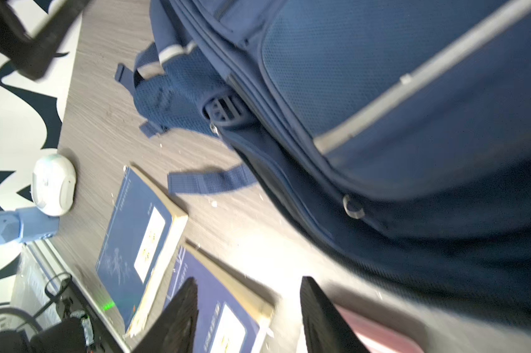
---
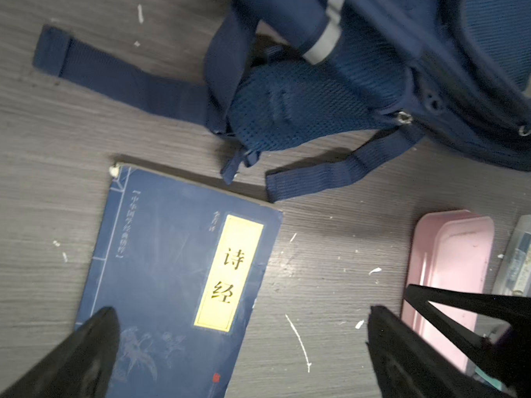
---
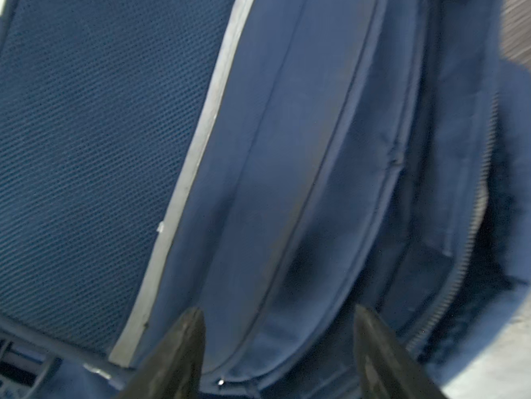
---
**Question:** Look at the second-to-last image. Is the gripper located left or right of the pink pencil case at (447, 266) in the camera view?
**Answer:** left

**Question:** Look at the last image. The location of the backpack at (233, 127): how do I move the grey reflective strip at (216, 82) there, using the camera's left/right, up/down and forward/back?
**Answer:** right by 0.7 cm, down by 1.7 cm, back by 0.1 cm

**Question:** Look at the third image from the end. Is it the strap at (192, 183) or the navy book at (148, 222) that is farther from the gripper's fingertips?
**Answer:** the navy book

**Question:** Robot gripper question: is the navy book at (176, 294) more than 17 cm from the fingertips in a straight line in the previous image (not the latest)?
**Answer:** no

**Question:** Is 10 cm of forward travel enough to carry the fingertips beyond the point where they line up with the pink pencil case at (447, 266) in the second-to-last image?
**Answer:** no

